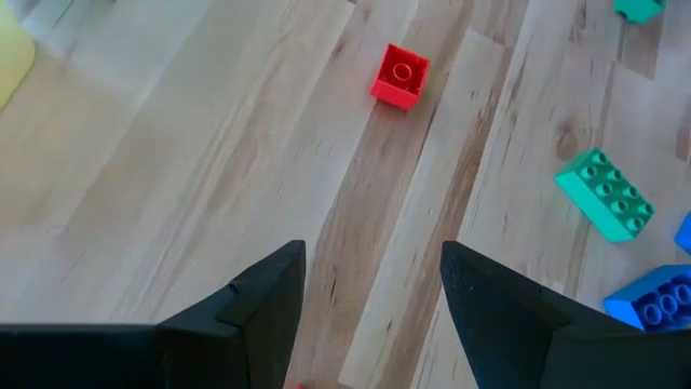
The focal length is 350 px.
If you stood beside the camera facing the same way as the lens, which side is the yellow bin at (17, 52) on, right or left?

Left

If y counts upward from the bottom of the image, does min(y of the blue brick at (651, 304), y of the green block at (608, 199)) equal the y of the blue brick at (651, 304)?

Yes

